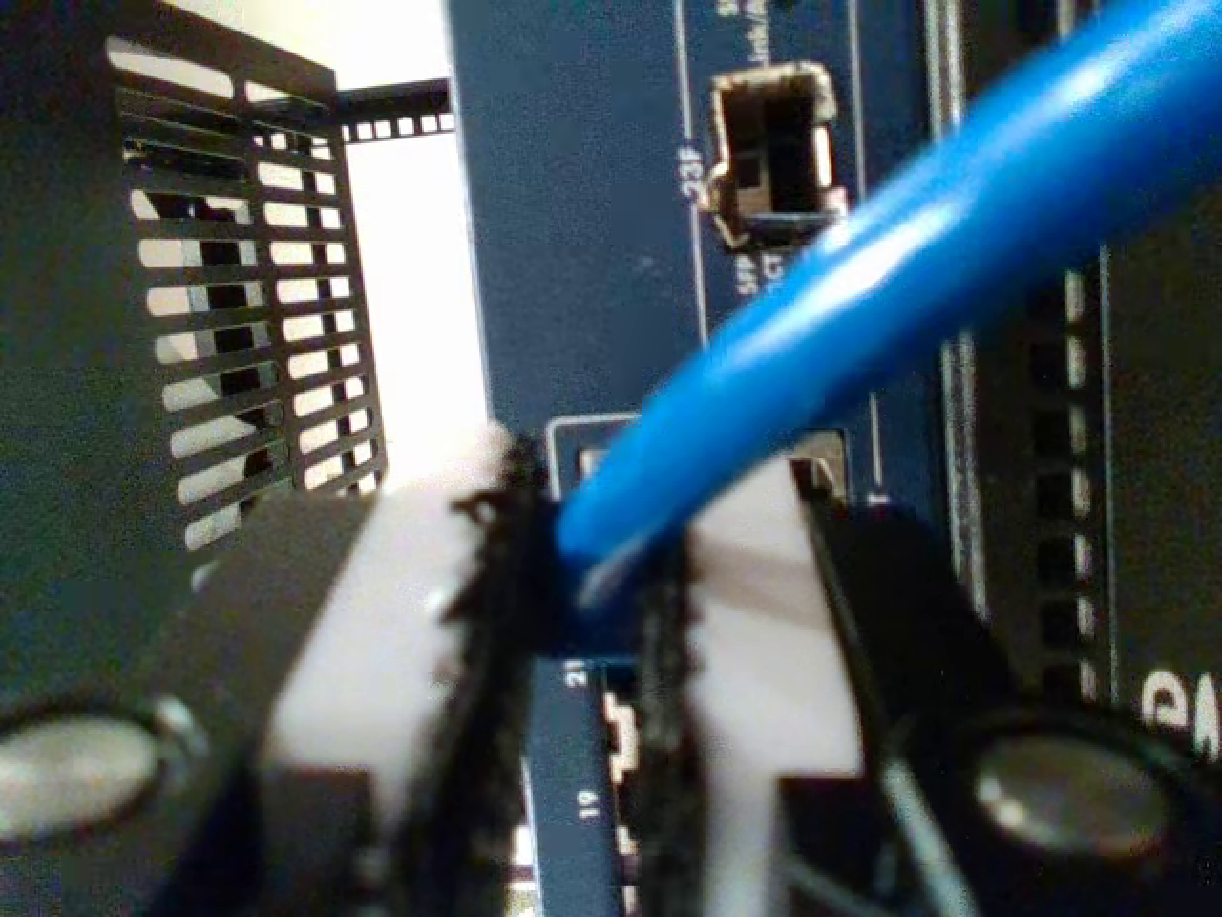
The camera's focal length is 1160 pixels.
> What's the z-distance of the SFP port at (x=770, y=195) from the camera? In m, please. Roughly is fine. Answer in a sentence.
From the lens, the SFP port at (x=770, y=195) is about 0.12 m away.
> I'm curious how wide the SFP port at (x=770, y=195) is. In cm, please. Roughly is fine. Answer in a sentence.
The width of the SFP port at (x=770, y=195) is 1 cm.
